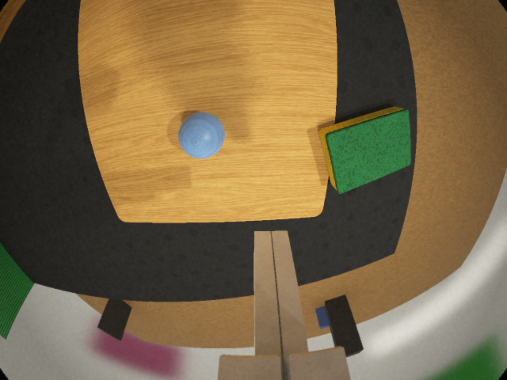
Input: What about the sponge, within 10 centimetres of the jaw tips?
Output: no
Input: From the wrist cam's point of view, where is the ball relative to the gripper's aim, horizontally and vertically in centimetres?
Output: left: 5.2 centimetres, up: 4.6 centimetres
Input: how far r the fingers from the surface at [305, 180]
Report lengths in centimetres.
Output: approximately 13.1 centimetres
